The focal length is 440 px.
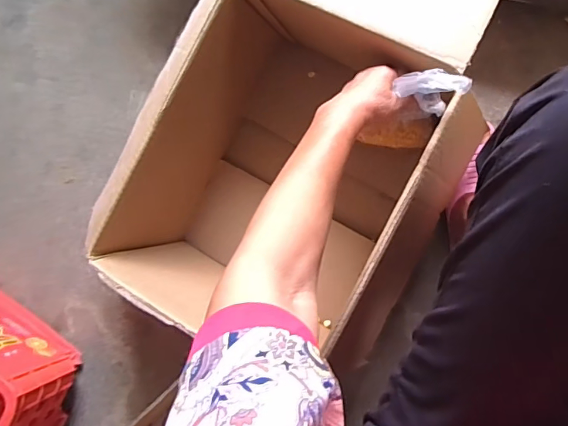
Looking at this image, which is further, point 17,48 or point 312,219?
point 17,48

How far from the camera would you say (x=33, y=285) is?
2.868ft

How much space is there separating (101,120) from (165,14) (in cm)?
21.8

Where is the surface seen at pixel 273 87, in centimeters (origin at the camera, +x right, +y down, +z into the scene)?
(-1.3, -20.2, 69.0)

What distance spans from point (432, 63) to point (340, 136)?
0.156m

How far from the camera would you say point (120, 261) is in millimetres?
625

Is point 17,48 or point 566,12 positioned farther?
point 17,48

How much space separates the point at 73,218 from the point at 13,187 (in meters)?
0.133

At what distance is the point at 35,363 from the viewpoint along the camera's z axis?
2.575 ft

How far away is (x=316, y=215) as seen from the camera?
1.178 ft

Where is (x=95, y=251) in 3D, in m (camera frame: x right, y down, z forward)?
(-0.220, 0.039, 0.599)

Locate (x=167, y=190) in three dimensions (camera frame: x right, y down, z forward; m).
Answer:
(-0.155, -0.038, 0.660)

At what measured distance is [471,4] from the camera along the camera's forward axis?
0.448 m

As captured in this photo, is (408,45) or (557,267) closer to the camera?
(557,267)

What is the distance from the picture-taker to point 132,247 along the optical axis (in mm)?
659

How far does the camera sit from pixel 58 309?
0.857m

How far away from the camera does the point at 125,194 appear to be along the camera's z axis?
1.945 ft

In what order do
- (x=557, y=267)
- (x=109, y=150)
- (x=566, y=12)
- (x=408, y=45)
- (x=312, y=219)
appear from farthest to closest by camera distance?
(x=109, y=150) > (x=566, y=12) > (x=408, y=45) > (x=312, y=219) > (x=557, y=267)

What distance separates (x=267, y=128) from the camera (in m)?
0.735

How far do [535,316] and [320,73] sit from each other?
0.512m

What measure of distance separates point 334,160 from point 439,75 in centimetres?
13.8

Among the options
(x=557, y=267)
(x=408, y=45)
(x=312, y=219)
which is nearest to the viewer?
(x=557, y=267)
